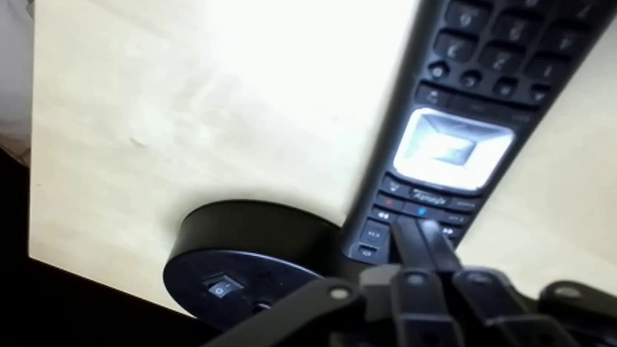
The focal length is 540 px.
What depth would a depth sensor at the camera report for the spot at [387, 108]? ~209 millimeters
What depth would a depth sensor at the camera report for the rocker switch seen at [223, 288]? ~287 millimeters
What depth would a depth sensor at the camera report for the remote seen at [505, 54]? ~148 millimeters
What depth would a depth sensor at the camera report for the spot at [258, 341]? ~102 millimeters
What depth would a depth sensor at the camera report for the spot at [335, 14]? ~182 millimeters
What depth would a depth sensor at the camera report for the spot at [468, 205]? ~202 millimeters
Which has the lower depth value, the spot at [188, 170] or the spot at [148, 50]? The spot at [148, 50]
